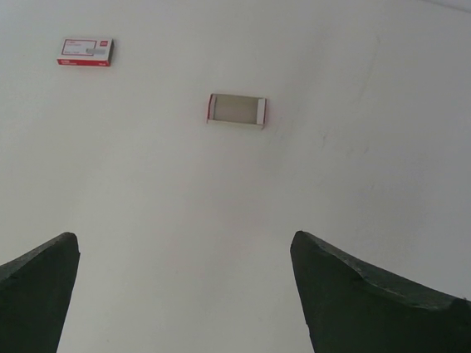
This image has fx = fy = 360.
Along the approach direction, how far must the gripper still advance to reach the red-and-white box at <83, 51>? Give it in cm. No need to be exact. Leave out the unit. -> 36
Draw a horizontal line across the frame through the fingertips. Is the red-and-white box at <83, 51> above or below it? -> above
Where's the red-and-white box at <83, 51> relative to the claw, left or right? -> left
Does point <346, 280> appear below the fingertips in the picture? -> yes
